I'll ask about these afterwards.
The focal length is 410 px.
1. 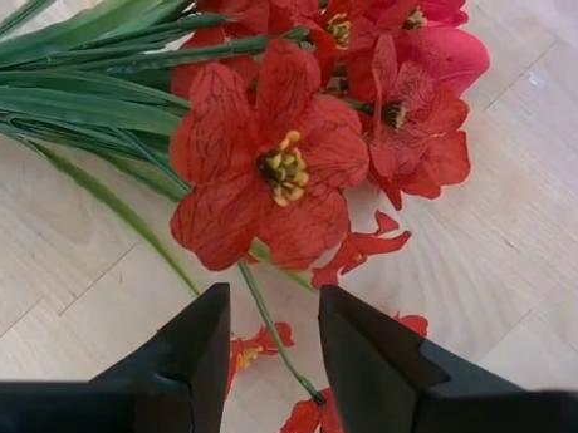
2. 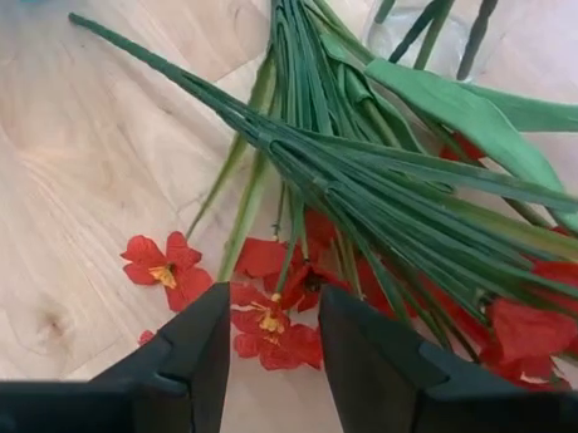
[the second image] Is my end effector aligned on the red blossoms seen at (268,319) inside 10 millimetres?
nope
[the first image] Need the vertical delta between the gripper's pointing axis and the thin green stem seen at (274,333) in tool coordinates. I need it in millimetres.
39 millimetres down
